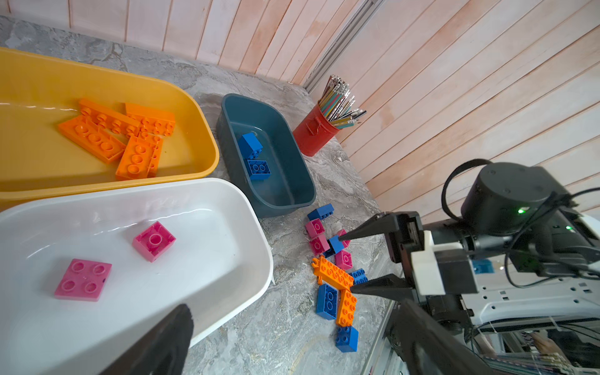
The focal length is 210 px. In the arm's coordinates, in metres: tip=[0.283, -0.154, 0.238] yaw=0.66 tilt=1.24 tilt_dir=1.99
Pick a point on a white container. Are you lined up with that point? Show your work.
White container: at (59, 336)
Going straight down, the gripper lands at: (175, 355)
Offset right in the image ≈ -0.103 m
Offset up in the image ≈ 0.009 m
Image right, in the arm's axes = (cos(yaw), sin(yaw)) = (cos(0.66), sin(0.66)) = (0.790, 0.613)
Image up, in the arm's axes = (-sin(yaw), cos(yaw)) = (-0.613, 0.790)
Move = offset right * image right + offset up * image up = -0.103 * (0.790, 0.613) + 0.009 * (-0.613, 0.790) = (-0.087, -0.056) m
Target = tip + move = (0.283, -0.154) + (-0.087, -0.056) = (0.196, -0.210) m
Length of the move = sqrt((-0.087)^2 + (-0.056)^2) = 0.103 m
Lined up (within 0.02 m)? 0.103 >= 0.02, so no
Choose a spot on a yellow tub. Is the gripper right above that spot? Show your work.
Yellow tub: at (47, 167)
Going straight down, the gripper lands at: (175, 355)
Offset right in the image ≈ -0.192 m
Offset up in the image ≈ 0.155 m
Image right, in the arm's axes = (cos(yaw), sin(yaw)) = (cos(0.66), sin(0.66)) = (0.790, 0.613)
Image up, in the arm's axes = (-sin(yaw), cos(yaw)) = (-0.613, 0.790)
Move = offset right * image right + offset up * image up = -0.192 * (0.790, 0.613) + 0.155 * (-0.613, 0.790) = (-0.247, 0.005) m
Target = tip + move = (0.283, -0.154) + (-0.247, 0.005) = (0.036, -0.149) m
Length of the move = sqrt((-0.247)^2 + 0.005^2) = 0.247 m
Lined up (within 0.02 m)? 0.247 >= 0.02, so no
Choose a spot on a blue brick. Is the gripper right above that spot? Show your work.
Blue brick: at (328, 293)
Going straight down, the gripper lands at: (175, 355)
Offset right in the image ≈ 0.233 m
Offset up in the image ≈ 0.095 m
Image right, in the arm's axes = (cos(yaw), sin(yaw)) = (cos(0.66), sin(0.66)) = (0.790, 0.613)
Image up, in the arm's axes = (-sin(yaw), cos(yaw)) = (-0.613, 0.790)
Move = offset right * image right + offset up * image up = 0.233 * (0.790, 0.613) + 0.095 * (-0.613, 0.790) = (0.126, 0.218) m
Target = tip + move = (0.283, -0.154) + (0.126, 0.218) = (0.409, 0.064) m
Length of the move = sqrt(0.126^2 + 0.218^2) = 0.252 m
Lined up (within 0.02 m)? 0.252 >= 0.02, so no
